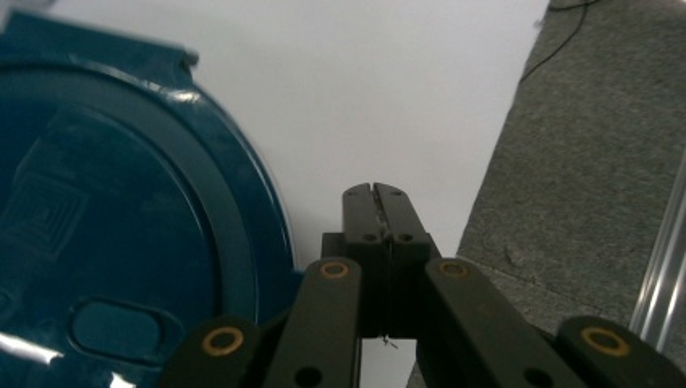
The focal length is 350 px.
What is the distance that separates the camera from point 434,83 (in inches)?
6.55

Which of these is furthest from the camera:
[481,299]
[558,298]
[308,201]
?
[558,298]

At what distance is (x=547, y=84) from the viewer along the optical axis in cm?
96.7

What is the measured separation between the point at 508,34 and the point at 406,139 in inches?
2.89

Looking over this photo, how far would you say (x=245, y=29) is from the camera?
0.545 feet

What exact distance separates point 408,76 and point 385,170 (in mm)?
46

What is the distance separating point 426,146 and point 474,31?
62mm

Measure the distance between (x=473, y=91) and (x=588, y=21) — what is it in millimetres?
1130

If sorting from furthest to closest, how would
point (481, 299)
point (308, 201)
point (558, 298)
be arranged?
point (558, 298) → point (308, 201) → point (481, 299)

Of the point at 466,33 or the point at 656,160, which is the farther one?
the point at 656,160

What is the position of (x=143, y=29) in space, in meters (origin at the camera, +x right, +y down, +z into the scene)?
(-0.095, -0.079, 0.166)

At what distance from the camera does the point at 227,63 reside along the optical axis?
0.165 m

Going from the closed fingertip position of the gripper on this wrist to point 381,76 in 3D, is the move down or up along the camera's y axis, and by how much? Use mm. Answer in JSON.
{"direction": "up", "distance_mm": 64}

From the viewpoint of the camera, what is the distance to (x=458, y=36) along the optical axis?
0.169m

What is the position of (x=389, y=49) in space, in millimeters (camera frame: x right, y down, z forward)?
(23, -70, 167)

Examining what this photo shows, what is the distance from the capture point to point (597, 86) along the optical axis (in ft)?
3.186

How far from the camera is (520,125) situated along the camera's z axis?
3.125 feet

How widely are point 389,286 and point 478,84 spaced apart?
0.126 m

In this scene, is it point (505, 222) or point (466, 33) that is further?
point (505, 222)

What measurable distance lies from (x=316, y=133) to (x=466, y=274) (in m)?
0.108

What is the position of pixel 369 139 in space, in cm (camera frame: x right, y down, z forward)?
(1.3, -2.6, 16.3)

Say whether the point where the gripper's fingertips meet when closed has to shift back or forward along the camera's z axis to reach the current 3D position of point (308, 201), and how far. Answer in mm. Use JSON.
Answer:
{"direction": "forward", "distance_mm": 48}

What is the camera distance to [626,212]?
3.070ft

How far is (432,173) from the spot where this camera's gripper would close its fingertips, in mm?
63

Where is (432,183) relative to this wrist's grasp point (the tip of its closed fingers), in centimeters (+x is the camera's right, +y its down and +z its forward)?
(3.3, -1.4, 5.0)

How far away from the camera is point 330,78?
16.5cm

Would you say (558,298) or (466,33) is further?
(558,298)
